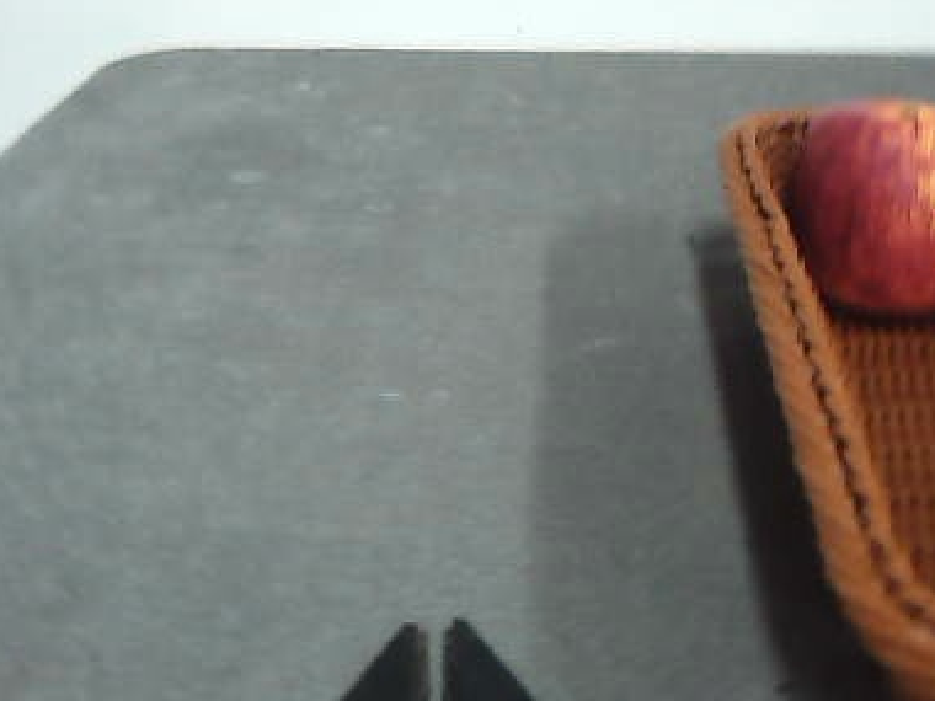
1. Tell me whether the basket at (909, 611) is left or right of the end effector. Tell me briefly.
Pretty sure it's right.
2. From the fingertips, how far forward (along the gripper axis) is the basket at (909, 611)? [inches] Tell me briefly.
Roughly 3.0 inches.
